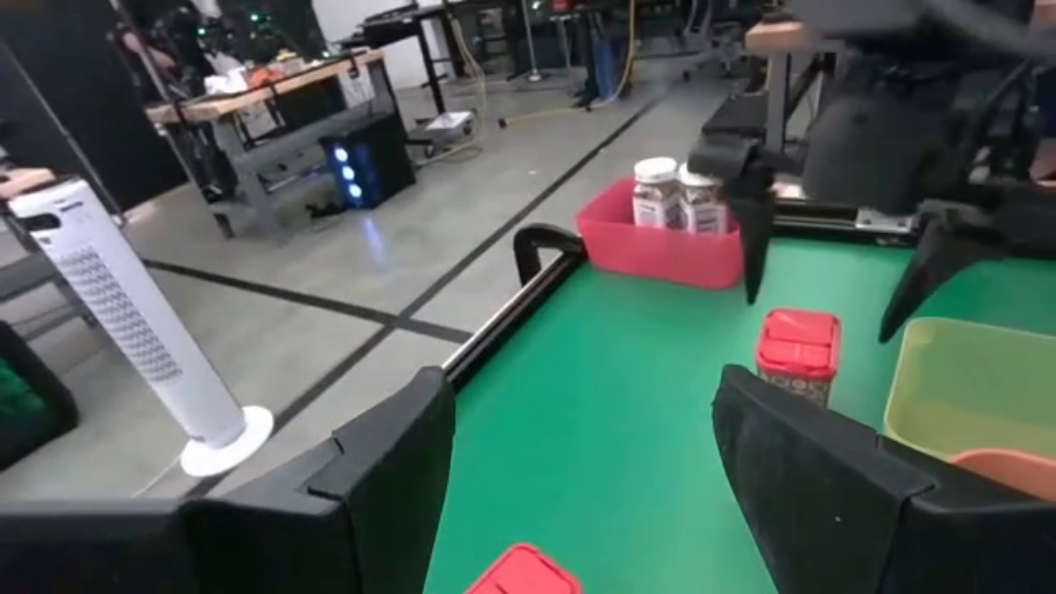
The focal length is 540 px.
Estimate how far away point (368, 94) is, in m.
3.907
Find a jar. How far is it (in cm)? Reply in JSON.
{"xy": [657, 213], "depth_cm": 62.4}
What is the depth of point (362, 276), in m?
2.863
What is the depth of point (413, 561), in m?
0.079
